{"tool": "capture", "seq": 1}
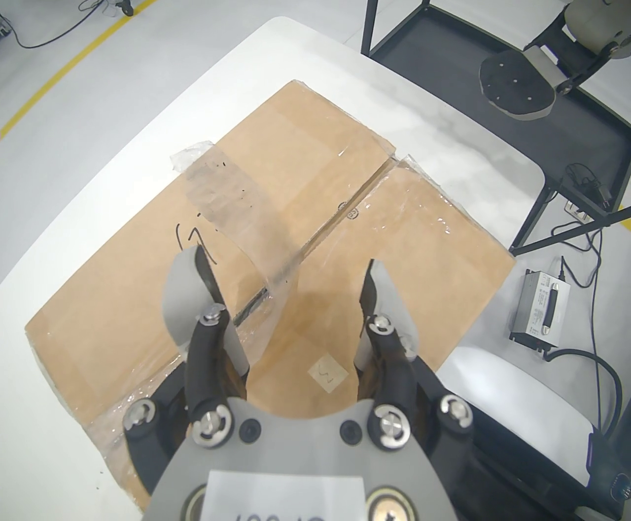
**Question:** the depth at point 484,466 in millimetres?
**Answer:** 508 mm

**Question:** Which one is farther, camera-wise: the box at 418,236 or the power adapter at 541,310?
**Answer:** The power adapter

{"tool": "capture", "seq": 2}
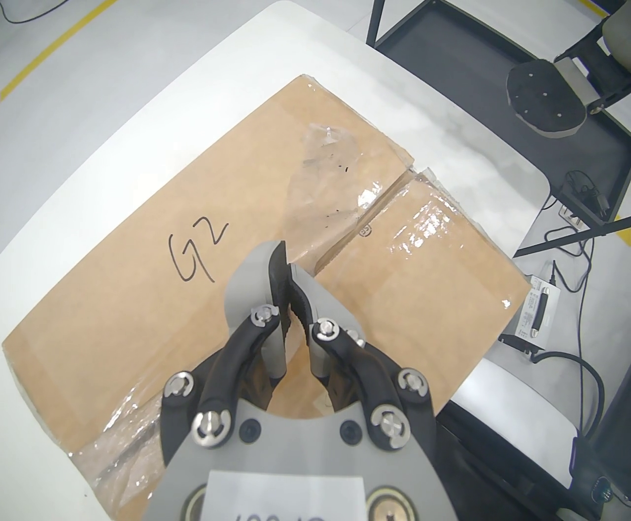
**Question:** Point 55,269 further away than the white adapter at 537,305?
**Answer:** Nope

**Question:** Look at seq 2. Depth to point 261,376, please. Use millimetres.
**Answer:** 88 mm

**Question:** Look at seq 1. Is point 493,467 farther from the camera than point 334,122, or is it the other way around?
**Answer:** Point 493,467

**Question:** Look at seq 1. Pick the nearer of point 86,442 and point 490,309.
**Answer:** Point 86,442

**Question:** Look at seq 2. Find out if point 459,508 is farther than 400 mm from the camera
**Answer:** Yep

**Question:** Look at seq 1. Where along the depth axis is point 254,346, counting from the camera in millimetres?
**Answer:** 160 mm

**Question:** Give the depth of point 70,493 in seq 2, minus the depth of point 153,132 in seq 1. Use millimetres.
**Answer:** -132 mm

